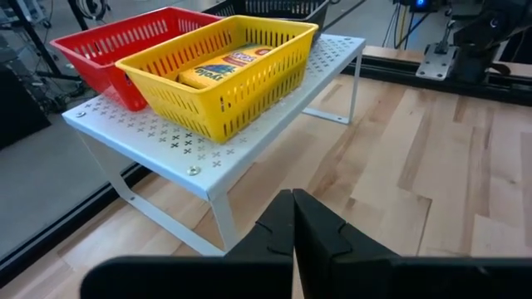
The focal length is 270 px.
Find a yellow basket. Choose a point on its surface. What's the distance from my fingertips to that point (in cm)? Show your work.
Where the fingertips would meet: pixel (293, 199), depth ≈ 11.0 cm
Yellow basket: pixel (214, 109), depth ≈ 19.3 cm
Forward = object depth - fingertip depth = 19.3 - 11.0 = 8.3 cm
Right of the fingertips ≈ -4.8 cm
Down from the fingertips ≈ -5.0 cm
Total distance = √(forward² + right² + down²) = √(8.3² + (-4.8)² + (-5.0)²) = 10.8 cm
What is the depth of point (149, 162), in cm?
21.6
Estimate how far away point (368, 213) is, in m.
0.32
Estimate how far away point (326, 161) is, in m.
0.39
